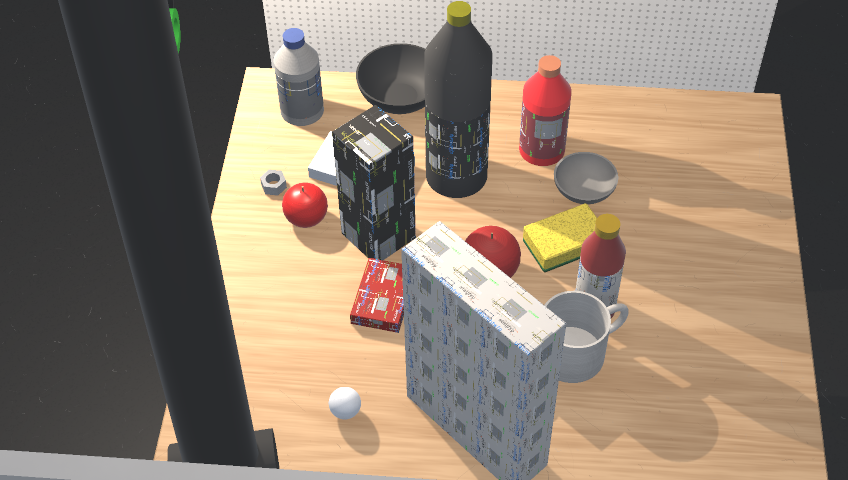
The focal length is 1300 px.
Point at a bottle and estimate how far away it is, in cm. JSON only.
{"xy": [457, 105], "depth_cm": 167.7}
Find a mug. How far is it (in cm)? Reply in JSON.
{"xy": [584, 330], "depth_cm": 167.6}
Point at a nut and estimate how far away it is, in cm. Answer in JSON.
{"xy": [273, 187], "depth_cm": 181.5}
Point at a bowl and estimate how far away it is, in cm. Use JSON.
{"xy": [393, 78], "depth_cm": 196.3}
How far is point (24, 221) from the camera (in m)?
2.832
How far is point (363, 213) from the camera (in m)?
1.686
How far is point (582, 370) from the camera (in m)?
1.611
